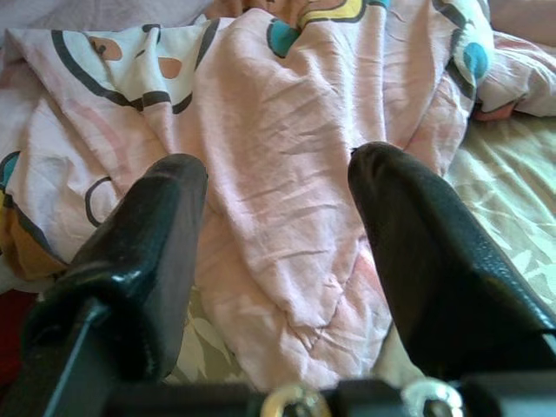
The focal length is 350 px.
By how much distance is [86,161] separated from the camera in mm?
281

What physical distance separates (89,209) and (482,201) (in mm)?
327

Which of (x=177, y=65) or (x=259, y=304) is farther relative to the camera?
(x=177, y=65)

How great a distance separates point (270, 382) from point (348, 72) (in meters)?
0.224

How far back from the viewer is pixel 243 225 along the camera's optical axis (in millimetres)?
237

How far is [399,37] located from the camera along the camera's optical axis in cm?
28.1

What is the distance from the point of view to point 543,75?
30.6 centimetres

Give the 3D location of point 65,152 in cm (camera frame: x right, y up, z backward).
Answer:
(-17.0, 4.4, -28.0)

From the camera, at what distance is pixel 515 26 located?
334 millimetres

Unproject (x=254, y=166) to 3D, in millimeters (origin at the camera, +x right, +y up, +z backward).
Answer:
(-14, 28, -247)

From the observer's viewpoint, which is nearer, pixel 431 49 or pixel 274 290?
pixel 274 290

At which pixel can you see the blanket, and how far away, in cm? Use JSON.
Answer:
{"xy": [278, 225], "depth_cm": 23.7}

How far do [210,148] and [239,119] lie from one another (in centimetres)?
3.1

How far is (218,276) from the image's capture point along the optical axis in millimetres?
250

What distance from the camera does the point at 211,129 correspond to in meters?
0.265

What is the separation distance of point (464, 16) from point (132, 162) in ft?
0.964

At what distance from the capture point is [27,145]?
0.278m
